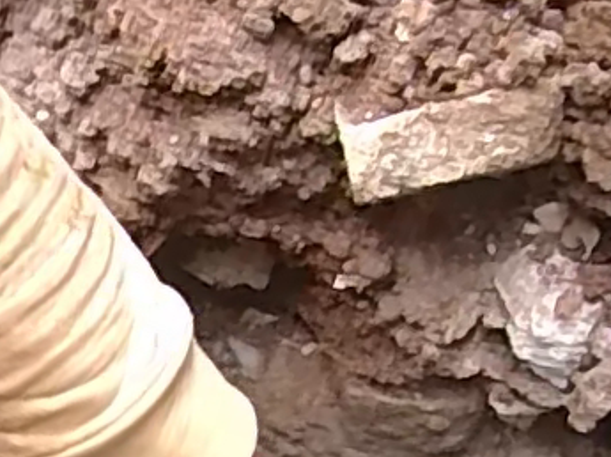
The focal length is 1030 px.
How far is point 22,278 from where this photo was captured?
274 mm

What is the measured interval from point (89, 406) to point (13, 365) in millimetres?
25

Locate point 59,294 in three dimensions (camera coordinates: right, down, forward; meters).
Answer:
(-0.068, 0.018, 0.281)

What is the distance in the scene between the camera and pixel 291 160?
0.401 meters

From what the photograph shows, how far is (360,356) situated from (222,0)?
19.9cm

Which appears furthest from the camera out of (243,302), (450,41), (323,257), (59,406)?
(243,302)

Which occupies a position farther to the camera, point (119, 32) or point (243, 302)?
point (243, 302)

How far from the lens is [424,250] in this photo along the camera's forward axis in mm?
438

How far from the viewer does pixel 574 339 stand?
0.417 metres

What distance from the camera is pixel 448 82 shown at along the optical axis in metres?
0.358

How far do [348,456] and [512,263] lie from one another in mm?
180

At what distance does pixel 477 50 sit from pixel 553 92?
30 millimetres

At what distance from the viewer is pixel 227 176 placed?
0.405 m

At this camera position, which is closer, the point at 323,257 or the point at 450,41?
the point at 450,41

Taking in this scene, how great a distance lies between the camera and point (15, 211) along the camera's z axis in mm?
269

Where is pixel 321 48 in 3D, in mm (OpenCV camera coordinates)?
(5, -62, 367)

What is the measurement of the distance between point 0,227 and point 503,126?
6.94 inches

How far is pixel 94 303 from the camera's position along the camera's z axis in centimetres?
28.8

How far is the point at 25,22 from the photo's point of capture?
1.303ft

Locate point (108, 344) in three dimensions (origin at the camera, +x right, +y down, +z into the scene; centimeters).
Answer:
(-5.6, 3.3, 28.9)

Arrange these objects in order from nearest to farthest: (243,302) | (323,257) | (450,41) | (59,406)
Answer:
1. (59,406)
2. (450,41)
3. (323,257)
4. (243,302)

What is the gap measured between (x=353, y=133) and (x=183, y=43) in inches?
2.63
